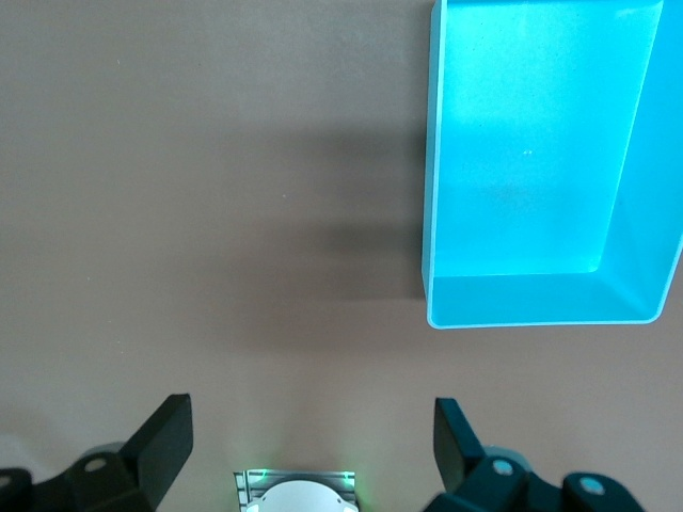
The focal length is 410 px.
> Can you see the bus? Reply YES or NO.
NO.
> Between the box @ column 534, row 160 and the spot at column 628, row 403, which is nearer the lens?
box @ column 534, row 160
